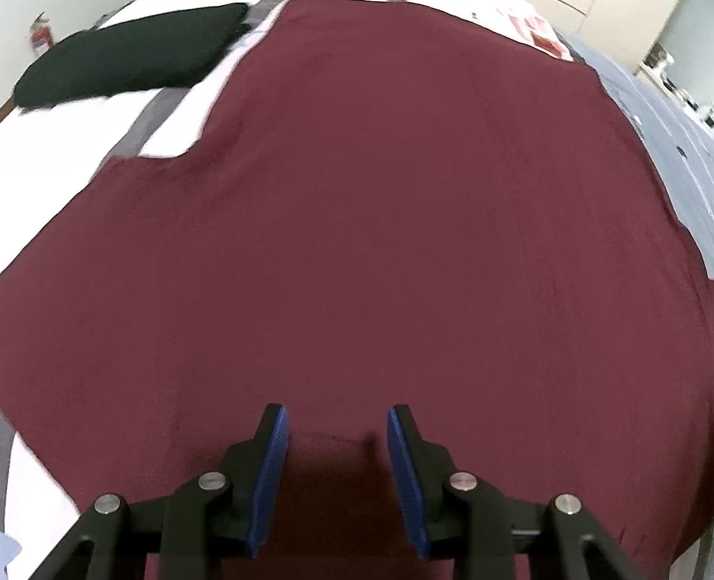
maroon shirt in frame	Yes
